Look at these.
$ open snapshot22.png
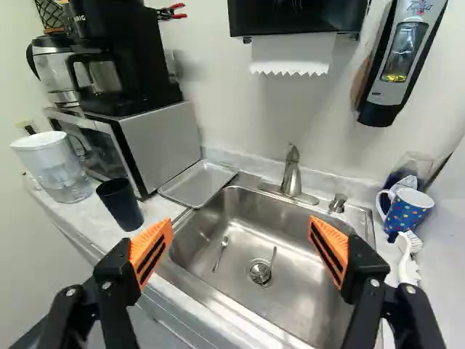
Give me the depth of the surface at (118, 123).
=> 20.5 in.
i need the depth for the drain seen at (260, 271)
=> 26.9 in.
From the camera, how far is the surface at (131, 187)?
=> 20.8 in.
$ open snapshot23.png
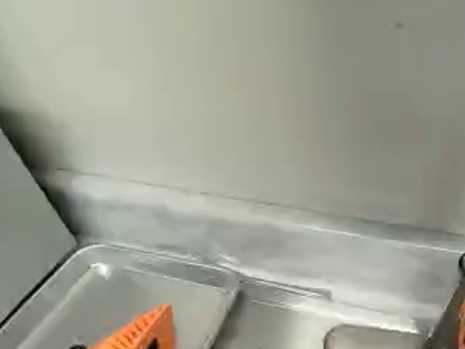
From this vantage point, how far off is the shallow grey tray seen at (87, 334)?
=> 17.5 in.
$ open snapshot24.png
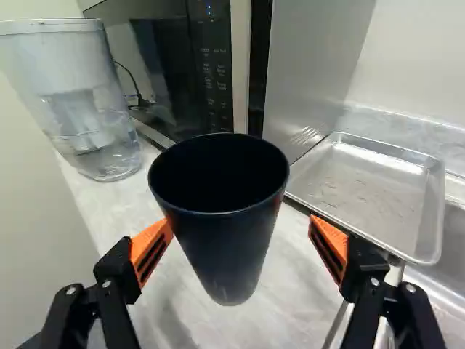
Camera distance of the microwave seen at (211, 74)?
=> 7.8 in.
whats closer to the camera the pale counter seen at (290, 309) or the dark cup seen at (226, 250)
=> The dark cup.
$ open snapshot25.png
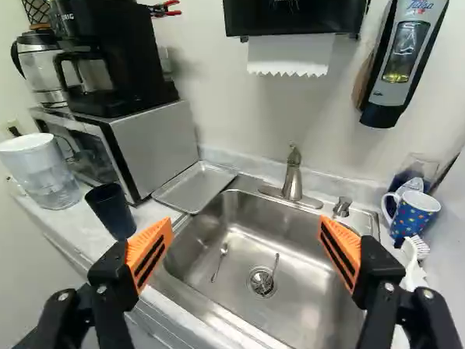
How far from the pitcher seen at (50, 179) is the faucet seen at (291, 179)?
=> 32.0 in.
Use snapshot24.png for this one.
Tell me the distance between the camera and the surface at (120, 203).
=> 12.1 in.
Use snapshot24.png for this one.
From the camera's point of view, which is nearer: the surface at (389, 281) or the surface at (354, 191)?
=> The surface at (389, 281).
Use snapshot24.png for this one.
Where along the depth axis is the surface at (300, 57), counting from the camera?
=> 8.2 in.
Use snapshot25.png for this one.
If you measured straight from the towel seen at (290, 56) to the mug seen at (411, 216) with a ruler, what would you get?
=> 20.8 in.
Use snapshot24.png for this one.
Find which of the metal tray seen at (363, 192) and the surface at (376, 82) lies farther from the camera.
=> The surface at (376, 82).
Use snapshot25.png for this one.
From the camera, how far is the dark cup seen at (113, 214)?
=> 21.1 in.
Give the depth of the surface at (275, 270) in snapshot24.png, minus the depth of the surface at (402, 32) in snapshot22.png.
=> -5.8 in.
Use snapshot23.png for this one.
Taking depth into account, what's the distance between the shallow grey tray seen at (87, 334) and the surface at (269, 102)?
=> 13.3 in.
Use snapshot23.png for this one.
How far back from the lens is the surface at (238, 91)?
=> 14.4 in.
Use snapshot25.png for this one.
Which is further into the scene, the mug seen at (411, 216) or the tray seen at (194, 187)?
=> The tray.
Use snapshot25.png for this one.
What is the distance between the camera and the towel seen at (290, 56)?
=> 16.8 in.
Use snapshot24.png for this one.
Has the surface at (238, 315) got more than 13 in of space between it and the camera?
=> No.
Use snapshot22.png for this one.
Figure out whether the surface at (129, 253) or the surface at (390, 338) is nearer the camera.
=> The surface at (129, 253).
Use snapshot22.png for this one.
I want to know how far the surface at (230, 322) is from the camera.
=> 14.8 in.
